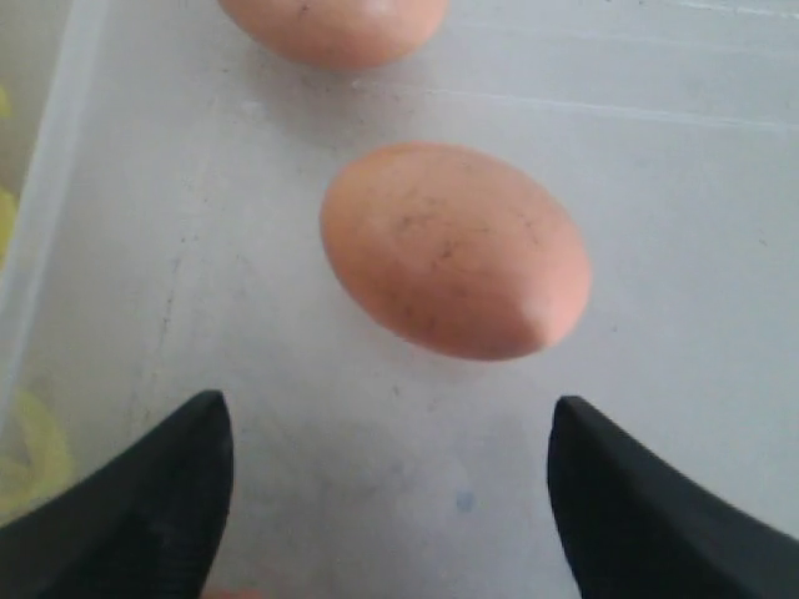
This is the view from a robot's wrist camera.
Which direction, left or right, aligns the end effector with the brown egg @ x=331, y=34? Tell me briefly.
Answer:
From what I can see, left.
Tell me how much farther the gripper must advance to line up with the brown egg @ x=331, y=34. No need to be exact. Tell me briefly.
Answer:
5 centimeters along the approach axis.
